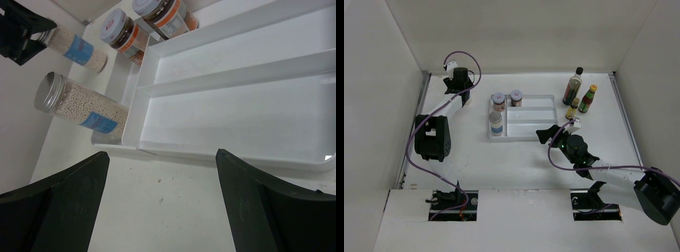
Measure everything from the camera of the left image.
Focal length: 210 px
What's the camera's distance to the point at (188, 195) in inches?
10.2 inches.
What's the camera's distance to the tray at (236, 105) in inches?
10.0 inches.
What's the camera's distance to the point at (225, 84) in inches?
10.6 inches.
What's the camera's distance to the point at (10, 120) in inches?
25.3 inches.
